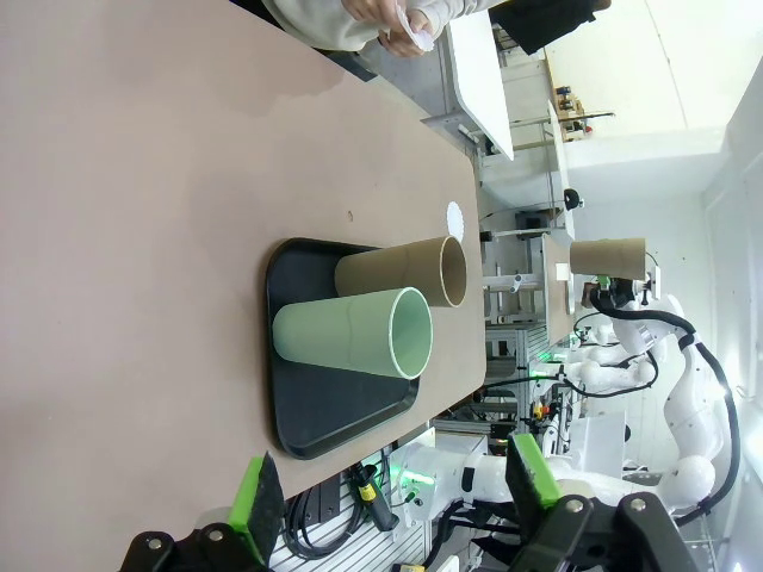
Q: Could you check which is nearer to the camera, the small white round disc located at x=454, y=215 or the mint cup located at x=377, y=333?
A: That would be the mint cup.
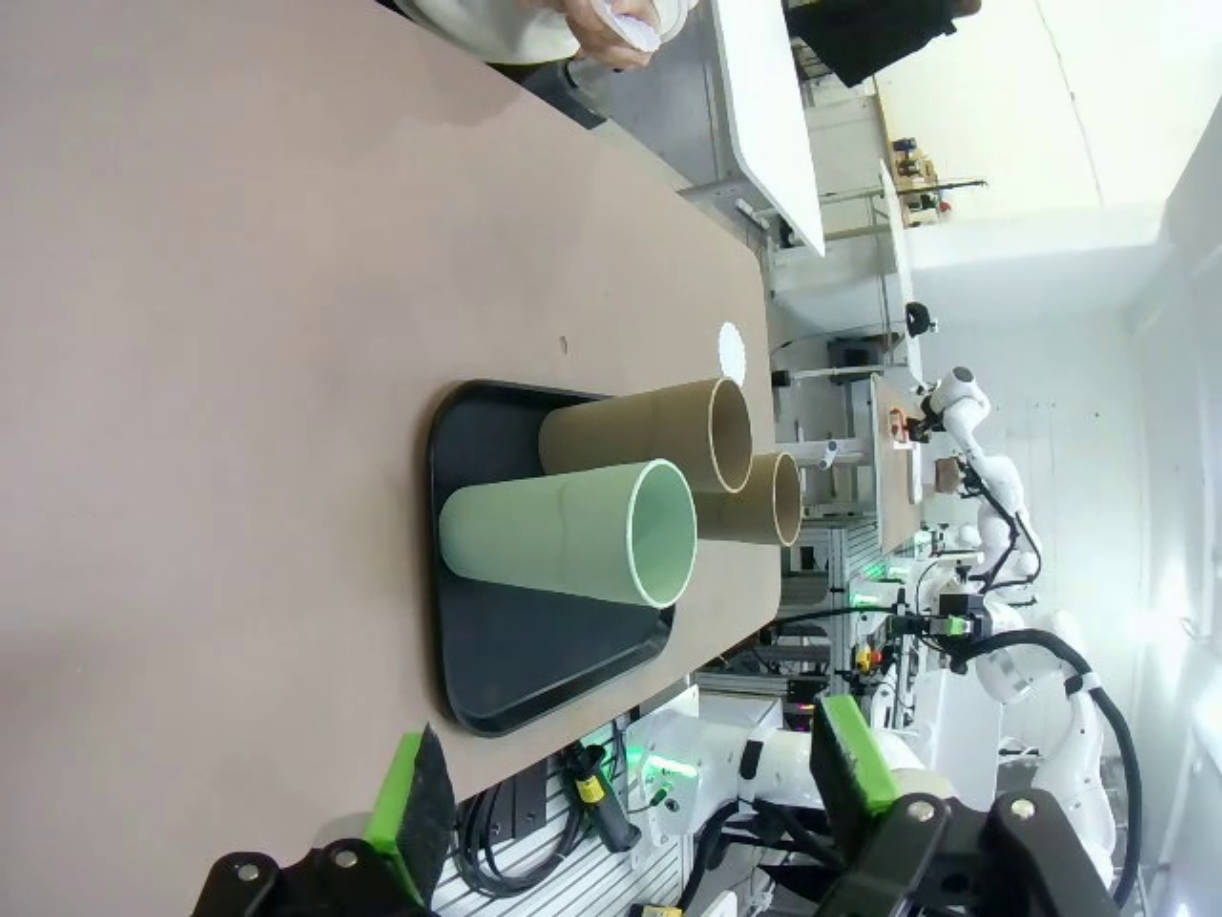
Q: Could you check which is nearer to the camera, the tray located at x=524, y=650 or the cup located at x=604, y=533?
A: That would be the cup.
